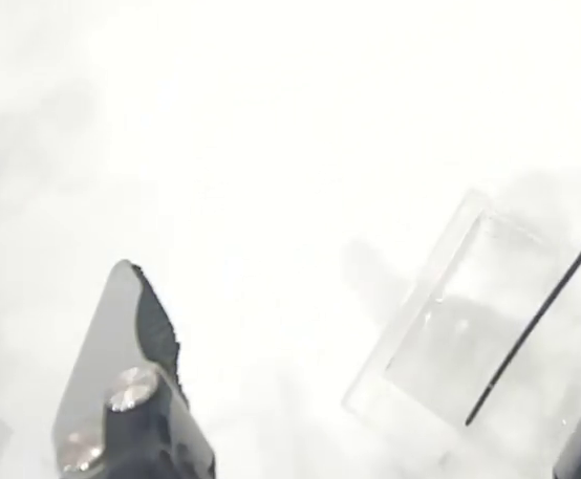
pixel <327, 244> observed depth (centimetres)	22.0
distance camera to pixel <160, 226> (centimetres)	26.6
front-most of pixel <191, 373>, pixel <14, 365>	pixel <191, 373>
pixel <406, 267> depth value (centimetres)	20.2
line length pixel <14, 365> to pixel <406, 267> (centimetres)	23.9
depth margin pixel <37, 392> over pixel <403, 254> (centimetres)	9.9
